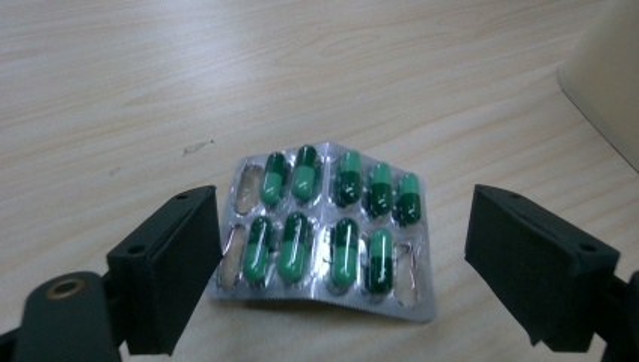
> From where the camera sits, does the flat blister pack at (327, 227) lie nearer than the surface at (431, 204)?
Yep.
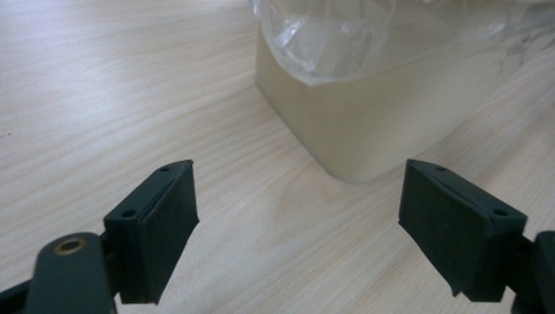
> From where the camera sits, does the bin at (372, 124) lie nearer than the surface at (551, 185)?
Yep.
